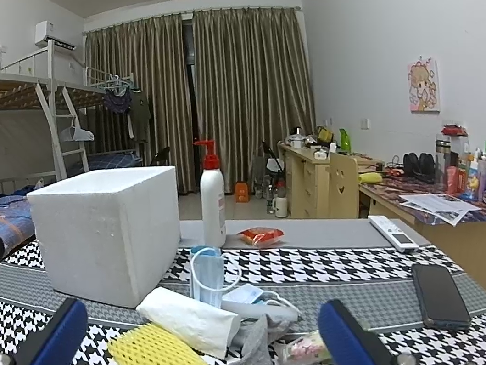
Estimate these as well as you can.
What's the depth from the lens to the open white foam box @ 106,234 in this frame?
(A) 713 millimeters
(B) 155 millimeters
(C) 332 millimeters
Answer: (C)
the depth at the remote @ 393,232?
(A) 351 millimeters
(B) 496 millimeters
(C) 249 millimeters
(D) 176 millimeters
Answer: (B)
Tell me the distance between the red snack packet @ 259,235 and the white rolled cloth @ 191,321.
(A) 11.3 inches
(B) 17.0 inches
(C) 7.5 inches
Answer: (A)
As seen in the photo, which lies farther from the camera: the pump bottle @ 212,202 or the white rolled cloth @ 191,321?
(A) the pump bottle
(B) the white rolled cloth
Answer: (A)
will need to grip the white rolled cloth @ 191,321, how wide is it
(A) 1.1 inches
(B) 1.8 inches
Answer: (B)
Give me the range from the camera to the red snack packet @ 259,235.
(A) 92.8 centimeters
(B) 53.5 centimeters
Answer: (B)
